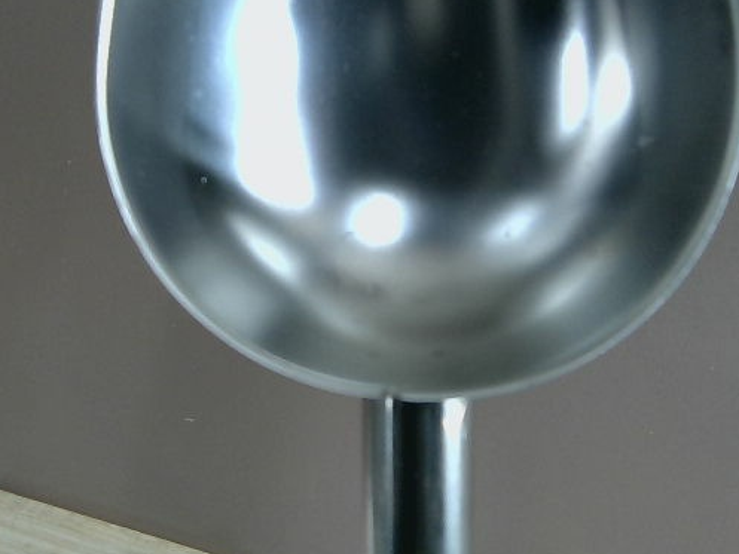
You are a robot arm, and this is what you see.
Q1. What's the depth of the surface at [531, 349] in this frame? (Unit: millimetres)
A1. approximately 129 millimetres

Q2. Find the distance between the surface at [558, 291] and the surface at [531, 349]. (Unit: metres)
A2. approximately 0.014 metres

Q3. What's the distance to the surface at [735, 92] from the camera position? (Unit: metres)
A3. approximately 0.132 metres

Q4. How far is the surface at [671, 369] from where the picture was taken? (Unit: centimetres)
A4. approximately 42.8 centimetres

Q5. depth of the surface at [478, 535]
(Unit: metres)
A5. approximately 0.461 metres

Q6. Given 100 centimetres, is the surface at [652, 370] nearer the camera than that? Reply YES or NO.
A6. YES

